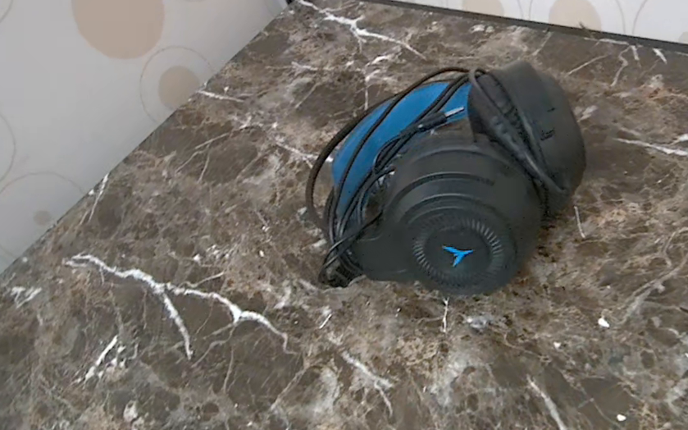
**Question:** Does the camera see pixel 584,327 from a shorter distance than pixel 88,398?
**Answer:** yes

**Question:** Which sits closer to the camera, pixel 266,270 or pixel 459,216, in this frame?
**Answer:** pixel 459,216

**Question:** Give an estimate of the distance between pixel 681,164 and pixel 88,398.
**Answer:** 485 millimetres

